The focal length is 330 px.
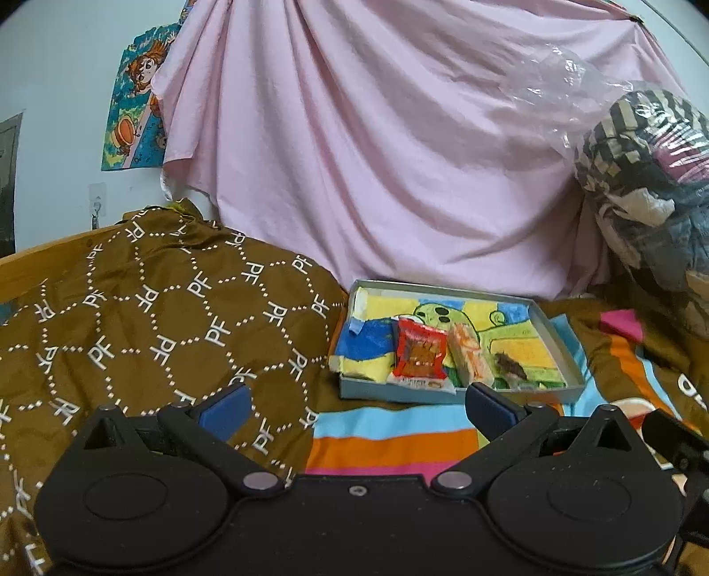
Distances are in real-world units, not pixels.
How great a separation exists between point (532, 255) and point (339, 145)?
0.441 metres

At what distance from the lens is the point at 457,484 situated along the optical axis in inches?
2.25

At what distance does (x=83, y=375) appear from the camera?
0.234 metres

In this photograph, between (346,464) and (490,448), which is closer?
(490,448)

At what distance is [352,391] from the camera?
39.6cm

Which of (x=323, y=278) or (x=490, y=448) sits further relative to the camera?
(x=323, y=278)

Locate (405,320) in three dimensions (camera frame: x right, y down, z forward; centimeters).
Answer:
(7.1, 2.1, 50.1)

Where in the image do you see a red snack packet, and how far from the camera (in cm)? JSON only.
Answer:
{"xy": [419, 352], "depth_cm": 44.2}

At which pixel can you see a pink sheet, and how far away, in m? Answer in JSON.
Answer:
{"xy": [377, 155], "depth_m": 0.559}

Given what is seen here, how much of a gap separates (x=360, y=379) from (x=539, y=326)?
0.361 metres

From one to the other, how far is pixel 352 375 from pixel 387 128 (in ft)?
1.432

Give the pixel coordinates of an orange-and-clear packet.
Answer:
(470, 359)

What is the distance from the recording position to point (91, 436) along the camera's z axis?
63 mm

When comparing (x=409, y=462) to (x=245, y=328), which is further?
(x=245, y=328)

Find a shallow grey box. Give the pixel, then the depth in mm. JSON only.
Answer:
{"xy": [445, 398], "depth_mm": 392}

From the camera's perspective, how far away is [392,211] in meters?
0.583

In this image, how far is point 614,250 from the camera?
1.682 feet

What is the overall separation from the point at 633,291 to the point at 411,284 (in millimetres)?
511

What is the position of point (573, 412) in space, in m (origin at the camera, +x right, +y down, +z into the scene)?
(0.312, 0.154, 0.392)

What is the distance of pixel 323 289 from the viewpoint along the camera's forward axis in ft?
1.557

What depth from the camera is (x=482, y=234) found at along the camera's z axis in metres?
0.584

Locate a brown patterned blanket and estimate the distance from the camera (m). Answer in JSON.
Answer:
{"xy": [155, 319], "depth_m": 0.338}
